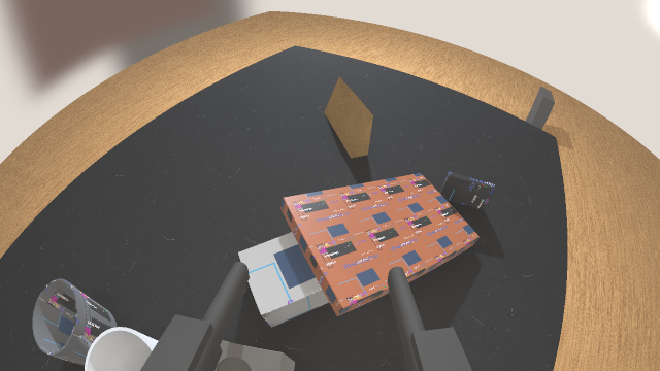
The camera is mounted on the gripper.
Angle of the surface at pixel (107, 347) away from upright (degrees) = 0
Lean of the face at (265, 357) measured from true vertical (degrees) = 90
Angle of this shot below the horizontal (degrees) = 47
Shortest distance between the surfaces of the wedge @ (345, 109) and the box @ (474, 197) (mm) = 119
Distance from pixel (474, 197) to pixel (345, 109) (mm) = 230
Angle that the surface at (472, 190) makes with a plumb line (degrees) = 0
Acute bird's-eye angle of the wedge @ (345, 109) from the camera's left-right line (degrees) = 72
